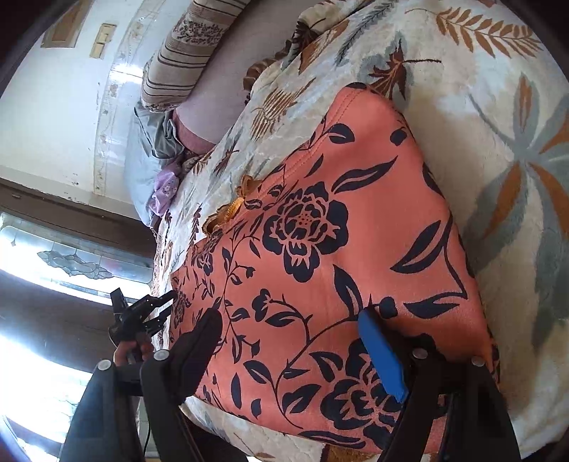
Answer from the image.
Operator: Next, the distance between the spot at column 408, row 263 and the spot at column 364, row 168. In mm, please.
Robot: approx. 67 millimetres
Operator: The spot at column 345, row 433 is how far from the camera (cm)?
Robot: approx. 8.5 centimetres
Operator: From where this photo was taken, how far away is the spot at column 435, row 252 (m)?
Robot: approx. 0.081 metres
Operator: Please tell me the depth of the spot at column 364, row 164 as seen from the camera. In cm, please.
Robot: approx. 12.5 centimetres
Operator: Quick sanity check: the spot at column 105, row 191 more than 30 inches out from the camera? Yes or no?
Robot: yes
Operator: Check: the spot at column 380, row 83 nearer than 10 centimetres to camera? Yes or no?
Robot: no
